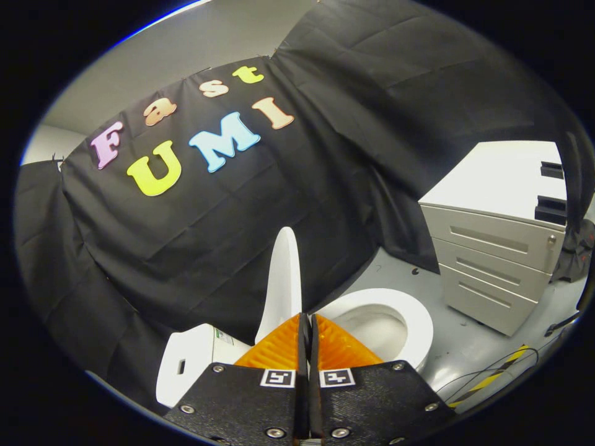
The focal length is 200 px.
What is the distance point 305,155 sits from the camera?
3.741 ft

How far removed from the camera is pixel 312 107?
3.608ft

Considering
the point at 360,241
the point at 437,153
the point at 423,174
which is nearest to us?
the point at 437,153

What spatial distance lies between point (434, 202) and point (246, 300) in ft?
3.205

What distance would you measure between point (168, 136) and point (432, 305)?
5.500 feet

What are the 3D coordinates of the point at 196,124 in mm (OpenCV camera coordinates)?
(-612, -680, 974)

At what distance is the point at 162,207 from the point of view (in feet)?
2.950

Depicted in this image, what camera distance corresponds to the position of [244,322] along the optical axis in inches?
37.21

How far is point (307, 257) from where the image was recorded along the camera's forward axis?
1103 millimetres

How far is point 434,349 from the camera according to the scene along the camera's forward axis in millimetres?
465

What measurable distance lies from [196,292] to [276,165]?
2.934 ft

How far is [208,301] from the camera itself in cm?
90.0

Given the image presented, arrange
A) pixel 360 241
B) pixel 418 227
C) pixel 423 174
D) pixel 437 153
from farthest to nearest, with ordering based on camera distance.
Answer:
1. pixel 360 241
2. pixel 418 227
3. pixel 423 174
4. pixel 437 153

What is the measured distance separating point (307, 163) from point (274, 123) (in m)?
0.355

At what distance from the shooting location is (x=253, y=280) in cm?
100.4

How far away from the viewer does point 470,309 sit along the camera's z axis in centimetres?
43.5

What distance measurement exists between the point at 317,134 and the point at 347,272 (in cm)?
98.9

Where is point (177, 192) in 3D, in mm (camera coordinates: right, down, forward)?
(-639, -191, 938)

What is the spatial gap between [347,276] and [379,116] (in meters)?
1.076

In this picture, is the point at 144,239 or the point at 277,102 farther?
the point at 277,102

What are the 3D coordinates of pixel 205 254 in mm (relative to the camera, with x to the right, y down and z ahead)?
(-469, 180, 946)

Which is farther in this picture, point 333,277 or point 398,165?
point 333,277

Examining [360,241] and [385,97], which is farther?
[360,241]
